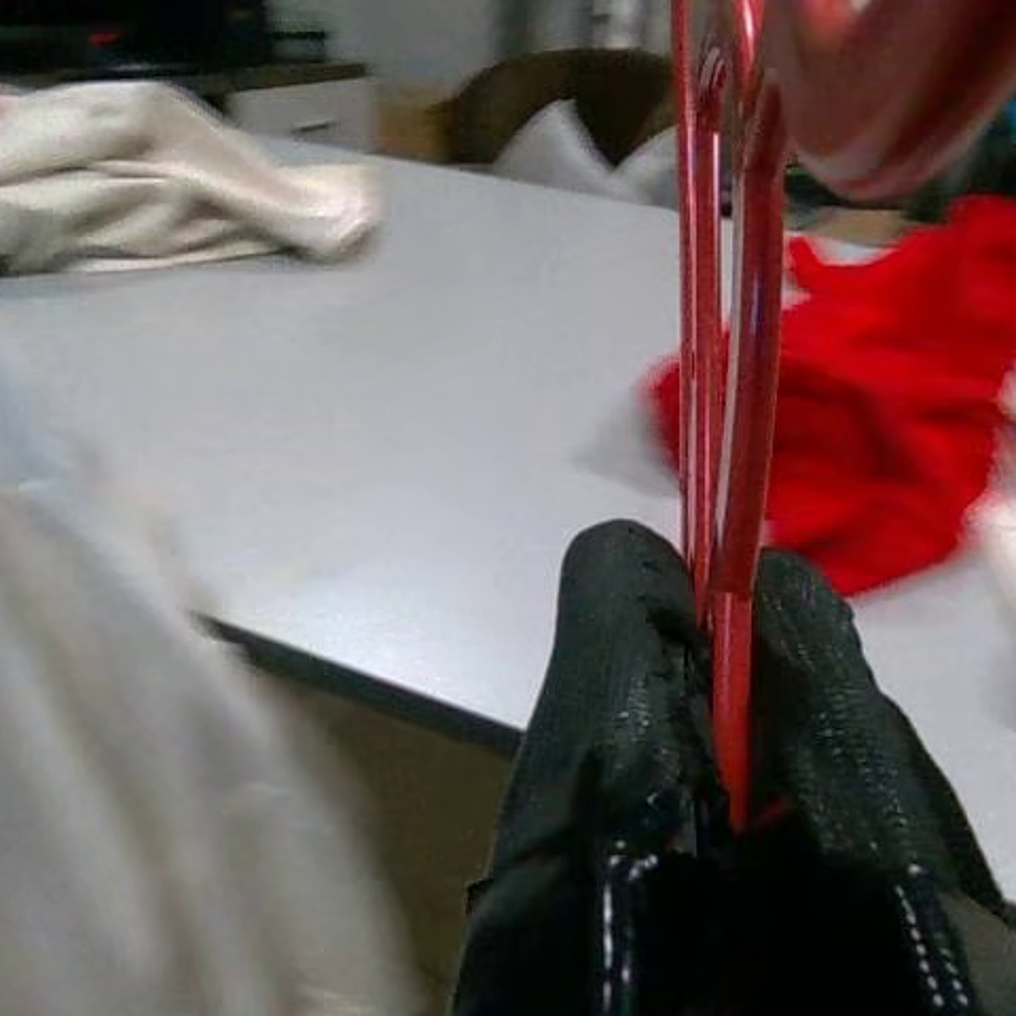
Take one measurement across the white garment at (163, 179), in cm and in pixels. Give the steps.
Actual span ≈ 12.8 cm
Edges: (159, 86), (167, 264)
Span in pixels = √((167 − 159)² + (264 − 86)²) = 178 px
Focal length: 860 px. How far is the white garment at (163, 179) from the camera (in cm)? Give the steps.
Depth = focal length × actual span ÷ span in pixels = 860 × 12.8 ÷ 178 = 61.8 cm
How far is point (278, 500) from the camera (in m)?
0.36
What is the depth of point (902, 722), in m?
0.07
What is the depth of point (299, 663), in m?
0.29
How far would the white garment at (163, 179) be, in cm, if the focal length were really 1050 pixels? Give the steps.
Depth = focal length × actual span ÷ span in pixels = 1050 × 12.8 ÷ 178 = 75.5 cm
